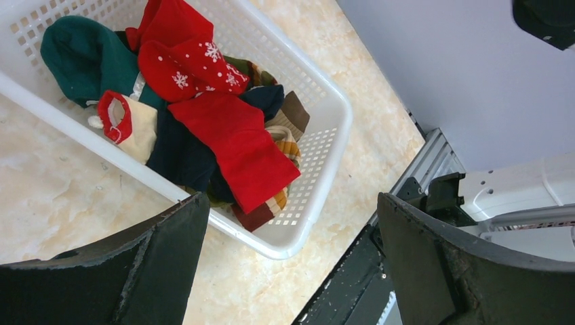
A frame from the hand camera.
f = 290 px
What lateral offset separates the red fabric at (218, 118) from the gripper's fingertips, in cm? left 8.5
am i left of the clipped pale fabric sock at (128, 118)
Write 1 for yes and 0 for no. 0
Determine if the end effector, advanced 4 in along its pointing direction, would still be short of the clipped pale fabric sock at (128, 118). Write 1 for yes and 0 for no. 1
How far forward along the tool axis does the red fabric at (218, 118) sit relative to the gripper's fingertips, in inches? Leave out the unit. 6.9
